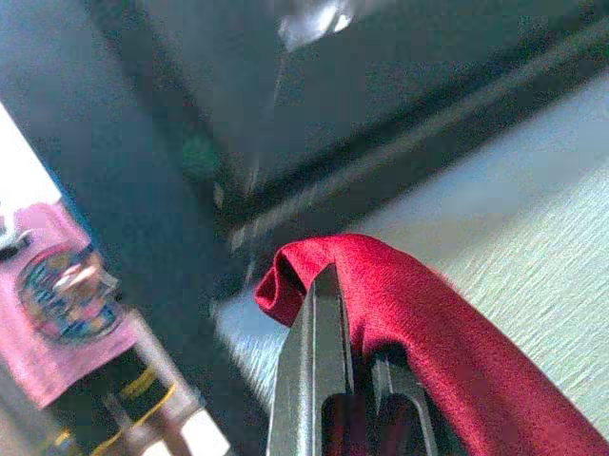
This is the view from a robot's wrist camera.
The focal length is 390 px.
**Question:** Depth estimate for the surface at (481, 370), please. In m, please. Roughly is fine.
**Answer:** Approximately 0.07 m.

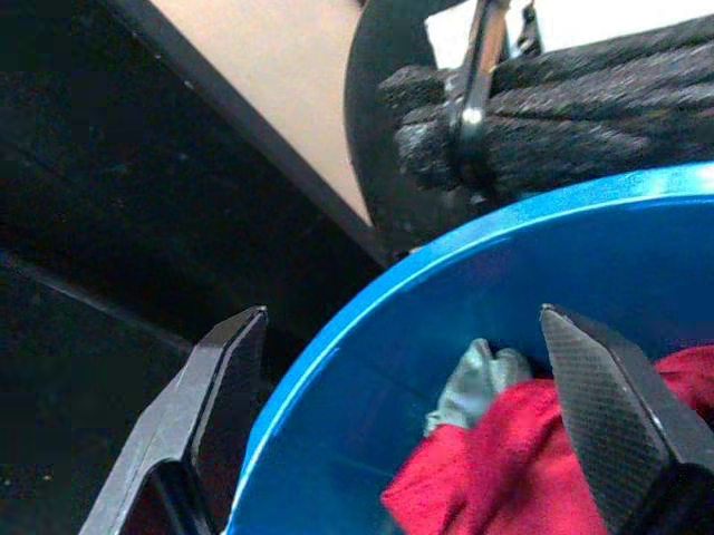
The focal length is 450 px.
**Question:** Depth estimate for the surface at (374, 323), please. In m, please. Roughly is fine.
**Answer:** Approximately 0.20 m.

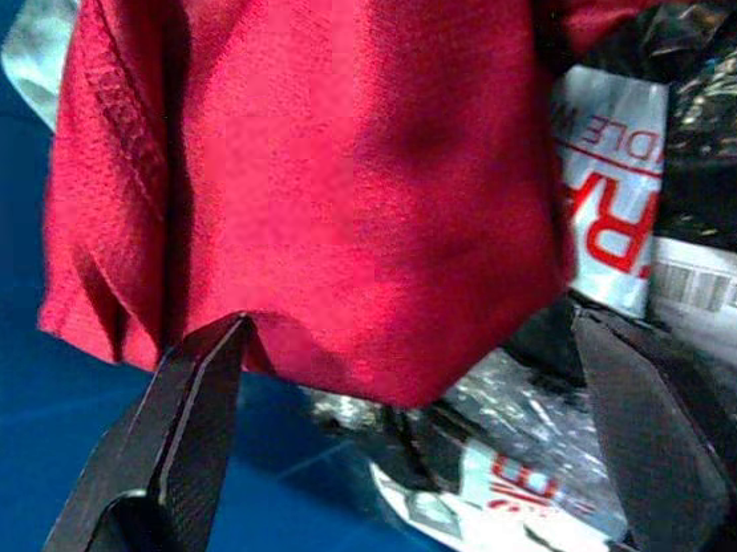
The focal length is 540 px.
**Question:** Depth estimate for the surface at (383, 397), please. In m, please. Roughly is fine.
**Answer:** Approximately 0.11 m.

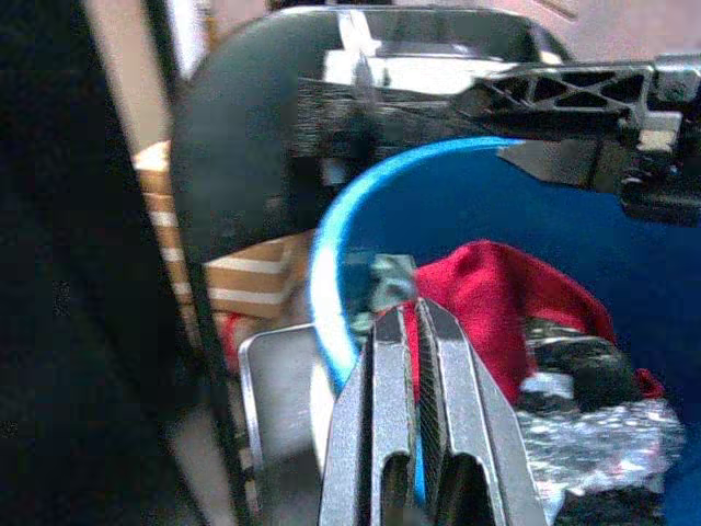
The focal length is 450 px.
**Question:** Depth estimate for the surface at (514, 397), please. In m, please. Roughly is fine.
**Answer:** Approximately 0.30 m.

